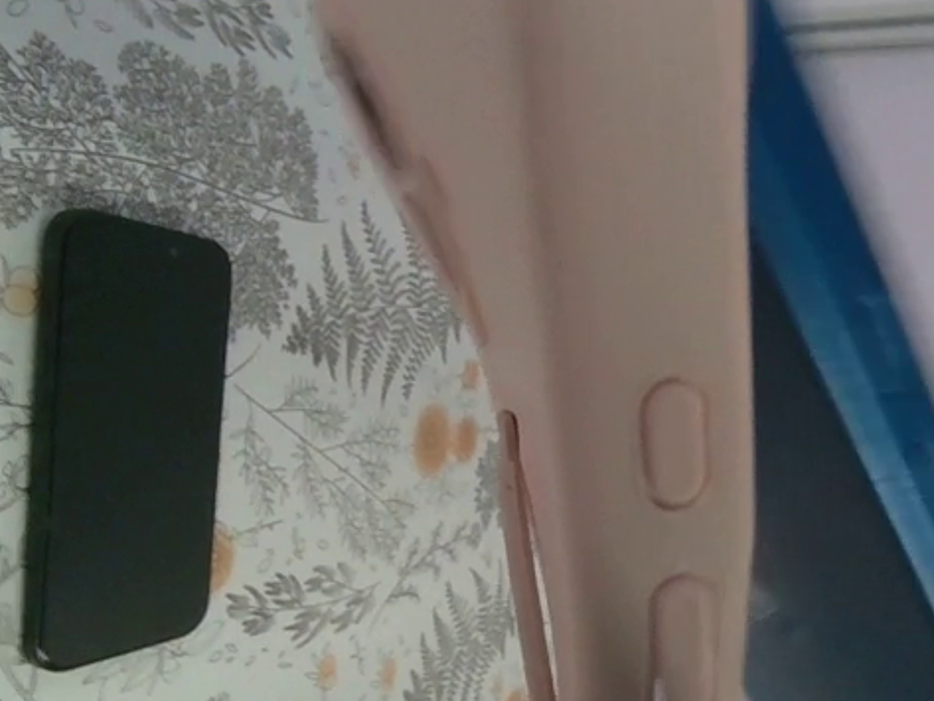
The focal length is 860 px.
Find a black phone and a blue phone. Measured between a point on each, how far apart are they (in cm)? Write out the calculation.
Black phone: pixel (127, 435), depth: about 28.5 cm
Blue phone: pixel (871, 467), depth: about 5.7 cm
Offset in the image plane: about 17.2 cm
Depth offset = 28.5 - 5.7 = 22.8 cm
Straight-line distance = sqrt(offset in the image plane^2 + depth offset^2) = sqrt(17.2^2 + 22.8^2) = 28.6 cm
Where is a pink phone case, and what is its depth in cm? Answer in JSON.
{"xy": [593, 366], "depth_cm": 4.8}
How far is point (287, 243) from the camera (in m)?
0.362
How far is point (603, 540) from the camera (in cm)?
5.1
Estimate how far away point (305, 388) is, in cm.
38.1
